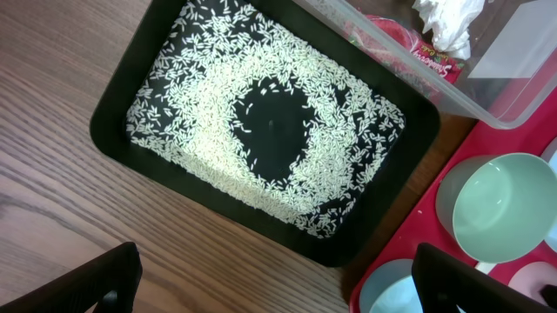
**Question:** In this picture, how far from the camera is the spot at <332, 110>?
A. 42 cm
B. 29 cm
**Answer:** B

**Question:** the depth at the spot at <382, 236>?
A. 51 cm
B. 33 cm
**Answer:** B

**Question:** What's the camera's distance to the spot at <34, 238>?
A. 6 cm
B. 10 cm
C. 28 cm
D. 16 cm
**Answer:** C

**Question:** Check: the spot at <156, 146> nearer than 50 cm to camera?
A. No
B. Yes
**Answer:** B

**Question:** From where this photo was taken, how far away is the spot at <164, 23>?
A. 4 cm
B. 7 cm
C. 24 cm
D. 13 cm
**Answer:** C

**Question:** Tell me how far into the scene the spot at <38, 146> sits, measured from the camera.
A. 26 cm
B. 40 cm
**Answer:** A

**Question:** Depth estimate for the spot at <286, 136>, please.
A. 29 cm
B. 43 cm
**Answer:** A

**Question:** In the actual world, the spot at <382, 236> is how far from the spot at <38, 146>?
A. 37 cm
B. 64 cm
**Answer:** A

